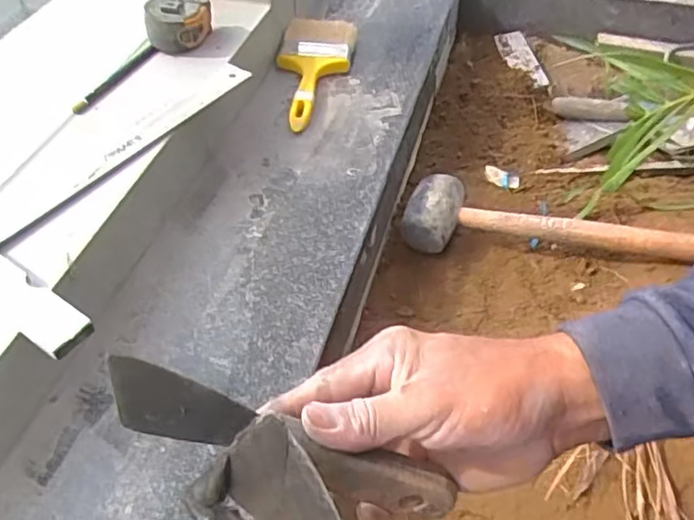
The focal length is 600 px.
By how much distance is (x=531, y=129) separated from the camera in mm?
879

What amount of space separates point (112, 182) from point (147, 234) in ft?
0.189

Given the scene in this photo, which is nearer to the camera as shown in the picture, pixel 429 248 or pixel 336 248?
pixel 336 248

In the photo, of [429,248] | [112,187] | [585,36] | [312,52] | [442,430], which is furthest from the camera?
[585,36]

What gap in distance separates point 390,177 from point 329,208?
88 mm

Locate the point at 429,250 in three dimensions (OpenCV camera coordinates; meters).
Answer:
(0.097, -0.011, 0.709)

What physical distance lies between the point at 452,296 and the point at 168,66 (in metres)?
0.420

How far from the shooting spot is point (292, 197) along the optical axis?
0.653 m

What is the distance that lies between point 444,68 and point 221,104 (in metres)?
0.447

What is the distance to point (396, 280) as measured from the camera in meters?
0.705

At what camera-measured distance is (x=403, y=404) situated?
26.2 centimetres

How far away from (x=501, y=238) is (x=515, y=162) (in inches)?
6.24

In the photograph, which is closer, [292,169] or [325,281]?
[325,281]

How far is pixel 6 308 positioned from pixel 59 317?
1.94 inches

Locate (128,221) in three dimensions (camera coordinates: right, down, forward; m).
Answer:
(-0.202, -0.036, 0.556)

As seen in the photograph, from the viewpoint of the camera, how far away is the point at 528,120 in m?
0.891

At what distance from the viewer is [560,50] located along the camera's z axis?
1036 millimetres

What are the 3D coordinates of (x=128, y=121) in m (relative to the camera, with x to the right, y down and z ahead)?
(-0.223, -0.141, 0.610)

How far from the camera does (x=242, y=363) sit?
517 millimetres

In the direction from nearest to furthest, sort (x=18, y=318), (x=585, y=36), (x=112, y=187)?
(x=18, y=318)
(x=112, y=187)
(x=585, y=36)

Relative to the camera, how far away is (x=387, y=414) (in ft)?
0.864

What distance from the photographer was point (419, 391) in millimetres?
261

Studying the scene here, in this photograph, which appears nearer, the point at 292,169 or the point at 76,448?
the point at 76,448
